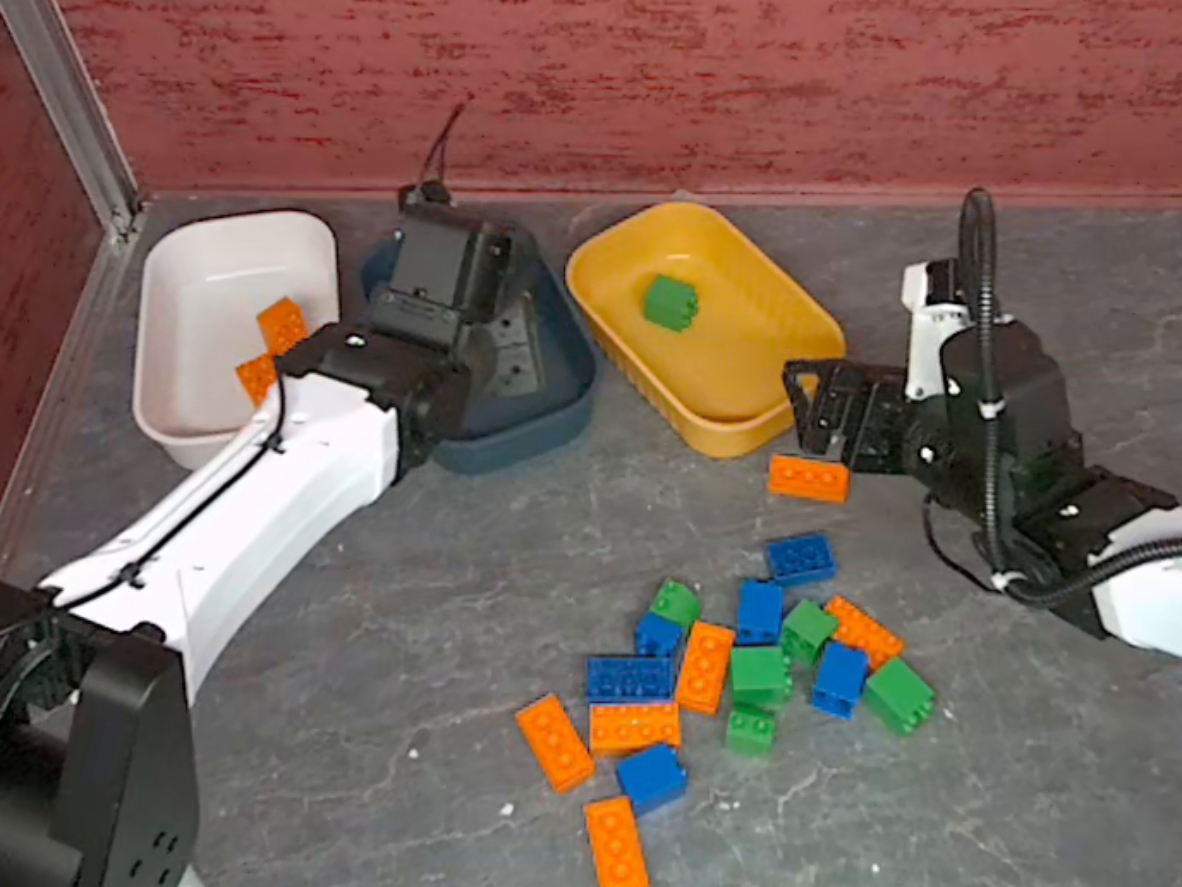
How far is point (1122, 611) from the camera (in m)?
0.63
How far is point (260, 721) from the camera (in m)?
0.91
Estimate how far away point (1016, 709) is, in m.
0.92
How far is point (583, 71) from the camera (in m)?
1.15
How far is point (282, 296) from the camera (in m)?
1.08
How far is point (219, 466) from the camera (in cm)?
55.4
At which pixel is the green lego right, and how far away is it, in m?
(897, 690), 0.899 m
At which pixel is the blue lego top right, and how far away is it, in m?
(792, 559), 0.975 m
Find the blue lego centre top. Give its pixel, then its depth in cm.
(758, 609), 94.8 cm
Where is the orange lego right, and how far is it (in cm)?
(882, 647), 93.4 cm
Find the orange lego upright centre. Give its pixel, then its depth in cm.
(708, 643), 94.2 cm
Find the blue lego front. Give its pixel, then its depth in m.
(657, 777), 0.878 m
